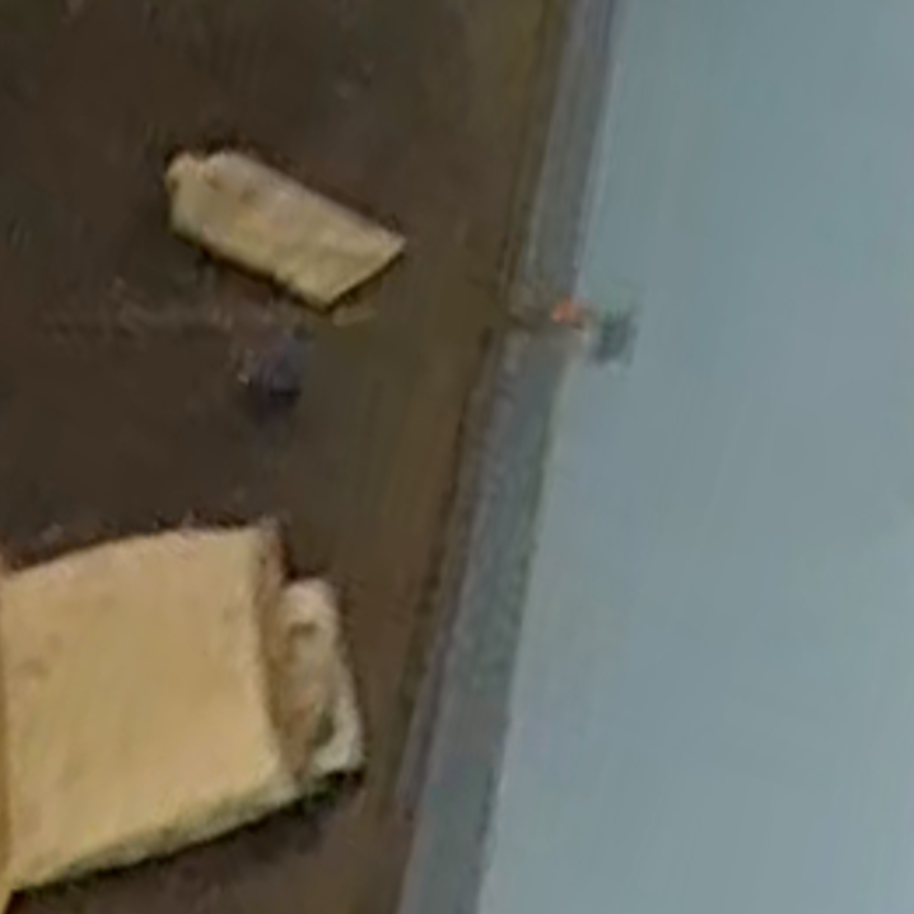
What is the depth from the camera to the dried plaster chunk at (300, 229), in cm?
88.9
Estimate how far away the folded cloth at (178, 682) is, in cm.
71.8
